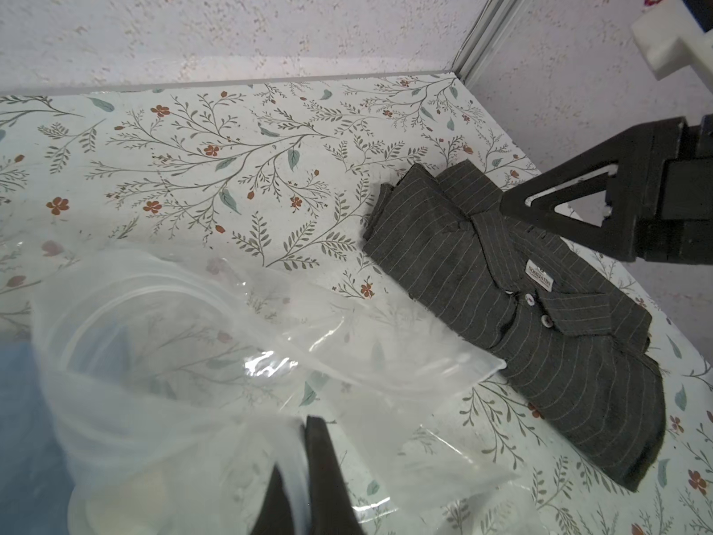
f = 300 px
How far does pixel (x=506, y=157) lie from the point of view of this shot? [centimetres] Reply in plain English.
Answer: The depth of pixel (x=506, y=157) is 45.4 centimetres.
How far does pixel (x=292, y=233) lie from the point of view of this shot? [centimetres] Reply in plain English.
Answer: The depth of pixel (x=292, y=233) is 28.2 centimetres.
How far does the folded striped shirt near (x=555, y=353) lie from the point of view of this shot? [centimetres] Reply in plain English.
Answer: The depth of the folded striped shirt near (x=555, y=353) is 31.2 centimetres.
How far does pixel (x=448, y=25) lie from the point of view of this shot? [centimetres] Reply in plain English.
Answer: The depth of pixel (x=448, y=25) is 51.1 centimetres.
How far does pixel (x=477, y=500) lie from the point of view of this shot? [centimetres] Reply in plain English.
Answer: The depth of pixel (x=477, y=500) is 23.3 centimetres.
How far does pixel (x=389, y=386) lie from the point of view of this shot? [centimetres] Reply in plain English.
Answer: The depth of pixel (x=389, y=386) is 25.2 centimetres.
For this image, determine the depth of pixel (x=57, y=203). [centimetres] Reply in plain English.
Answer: In this image, the depth of pixel (x=57, y=203) is roughly 21.5 centimetres.
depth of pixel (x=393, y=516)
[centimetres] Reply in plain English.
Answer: Pixel (x=393, y=516) has a depth from the camera of 20.8 centimetres.
